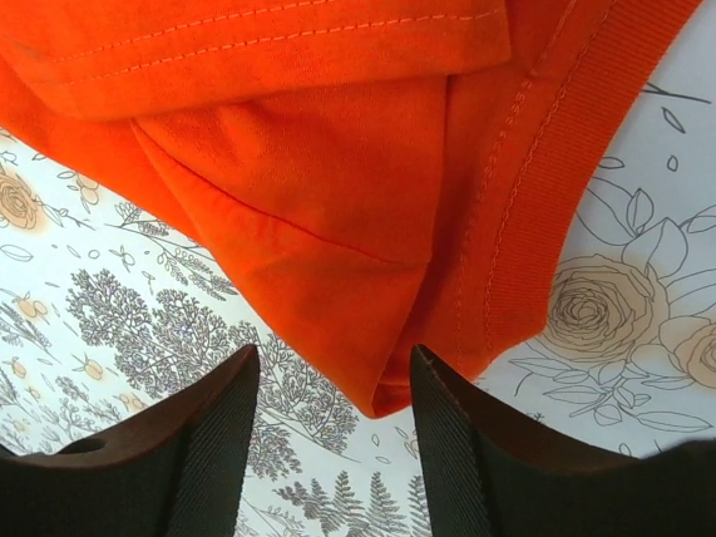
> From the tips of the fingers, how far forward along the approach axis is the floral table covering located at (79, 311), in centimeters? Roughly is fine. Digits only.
7
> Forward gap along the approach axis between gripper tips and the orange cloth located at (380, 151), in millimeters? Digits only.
32
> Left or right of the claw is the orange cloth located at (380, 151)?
right
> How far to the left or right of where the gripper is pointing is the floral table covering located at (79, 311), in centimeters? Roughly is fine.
left 13
